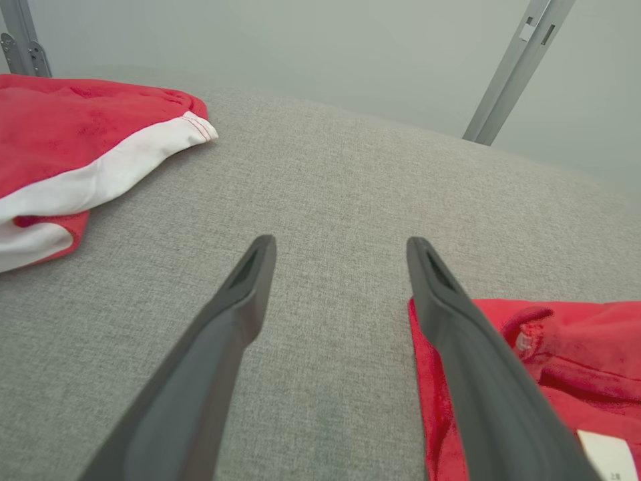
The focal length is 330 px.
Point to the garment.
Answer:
(620, 355)

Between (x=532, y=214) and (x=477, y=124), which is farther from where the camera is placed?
(x=477, y=124)

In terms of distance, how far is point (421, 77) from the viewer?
0.640 m

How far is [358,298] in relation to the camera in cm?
19.4

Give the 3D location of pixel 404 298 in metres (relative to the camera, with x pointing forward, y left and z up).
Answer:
(0.199, -0.052, -0.036)

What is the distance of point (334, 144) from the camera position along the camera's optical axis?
1.031 ft

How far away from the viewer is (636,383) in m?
0.165

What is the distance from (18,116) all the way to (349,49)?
22.98 inches

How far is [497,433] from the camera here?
0.185ft

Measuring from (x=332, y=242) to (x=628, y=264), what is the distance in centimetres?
26.2

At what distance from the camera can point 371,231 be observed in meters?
0.234

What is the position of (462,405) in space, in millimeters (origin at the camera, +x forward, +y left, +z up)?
(69, -30, -35)

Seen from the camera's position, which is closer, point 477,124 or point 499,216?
point 499,216

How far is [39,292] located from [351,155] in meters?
0.247

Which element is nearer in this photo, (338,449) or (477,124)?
(338,449)

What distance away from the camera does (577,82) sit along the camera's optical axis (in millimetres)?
606

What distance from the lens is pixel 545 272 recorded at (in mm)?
238

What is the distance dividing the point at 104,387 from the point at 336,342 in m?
0.109
